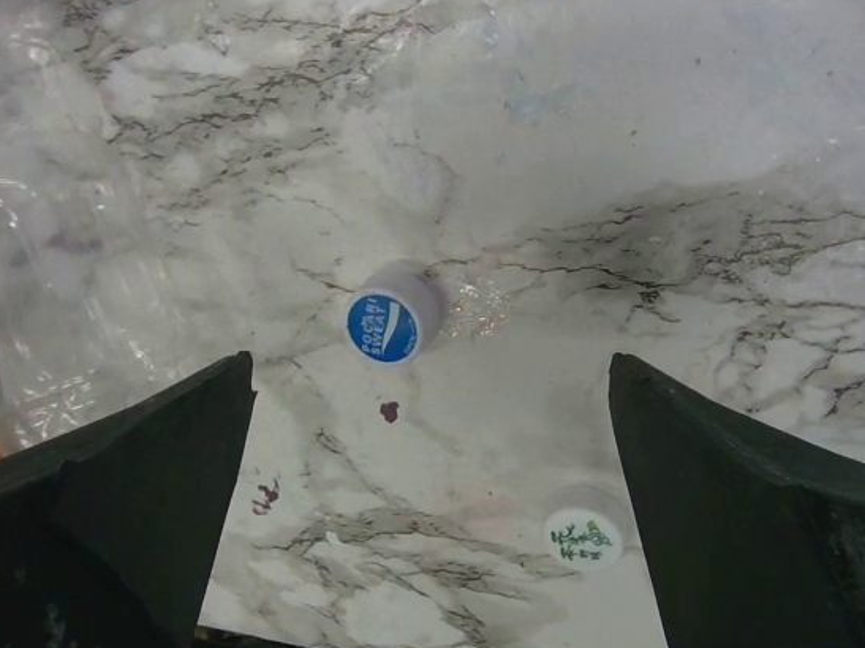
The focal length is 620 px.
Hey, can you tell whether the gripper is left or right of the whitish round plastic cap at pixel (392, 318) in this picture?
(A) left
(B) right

(B) right

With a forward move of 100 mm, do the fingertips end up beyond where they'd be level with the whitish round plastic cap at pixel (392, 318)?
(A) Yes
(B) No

(A) Yes

